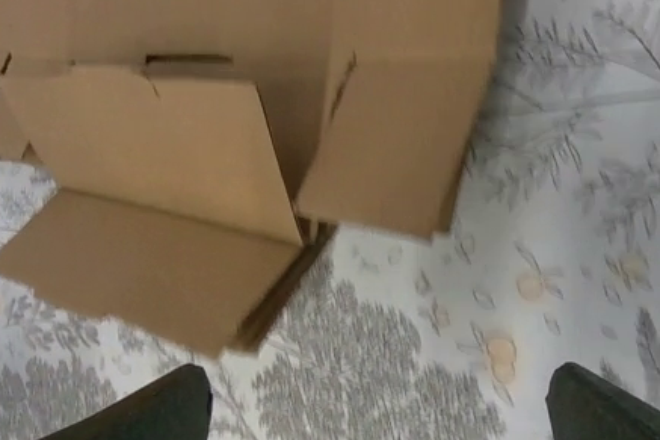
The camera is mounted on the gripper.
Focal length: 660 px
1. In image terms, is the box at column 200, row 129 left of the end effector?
Yes
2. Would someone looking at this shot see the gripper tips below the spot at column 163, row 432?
No.
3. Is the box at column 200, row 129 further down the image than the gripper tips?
No.
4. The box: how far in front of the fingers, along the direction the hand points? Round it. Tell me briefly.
11 cm from the fingertips.
